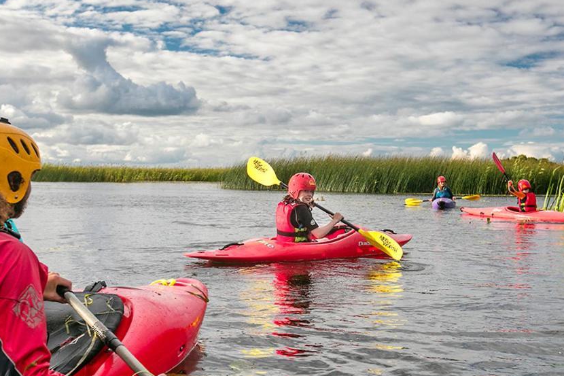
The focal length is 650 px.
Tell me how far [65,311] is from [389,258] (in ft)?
21.0

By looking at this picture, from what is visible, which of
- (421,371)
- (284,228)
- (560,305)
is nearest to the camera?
(421,371)

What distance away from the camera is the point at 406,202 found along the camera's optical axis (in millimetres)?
20302

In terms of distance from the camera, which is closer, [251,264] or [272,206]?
[251,264]

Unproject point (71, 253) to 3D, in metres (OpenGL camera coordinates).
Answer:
(-3.25, -1.01, -9.99)

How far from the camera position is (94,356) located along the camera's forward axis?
3261mm

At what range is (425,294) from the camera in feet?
22.7

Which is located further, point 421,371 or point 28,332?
point 421,371

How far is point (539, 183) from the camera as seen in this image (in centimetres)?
2708

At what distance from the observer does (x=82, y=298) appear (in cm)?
390

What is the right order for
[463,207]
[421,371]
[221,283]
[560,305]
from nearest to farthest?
[421,371] < [560,305] < [221,283] < [463,207]

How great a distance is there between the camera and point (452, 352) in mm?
4636

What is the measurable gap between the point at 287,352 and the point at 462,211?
1364cm

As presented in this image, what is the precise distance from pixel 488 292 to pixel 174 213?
39.6ft

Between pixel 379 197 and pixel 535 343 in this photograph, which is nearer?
pixel 535 343

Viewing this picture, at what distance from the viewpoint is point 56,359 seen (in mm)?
3296

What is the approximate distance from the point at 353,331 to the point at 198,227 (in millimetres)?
9163

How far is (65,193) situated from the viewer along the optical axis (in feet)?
92.1

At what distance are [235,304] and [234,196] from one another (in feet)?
63.0

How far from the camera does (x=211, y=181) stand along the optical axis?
4446 cm

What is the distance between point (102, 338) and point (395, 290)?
4539 millimetres

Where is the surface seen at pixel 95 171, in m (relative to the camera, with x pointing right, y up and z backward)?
(-12.20, 1.10, -42.57)

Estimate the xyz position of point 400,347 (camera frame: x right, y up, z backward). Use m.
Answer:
(0.88, -1.18, -4.76)
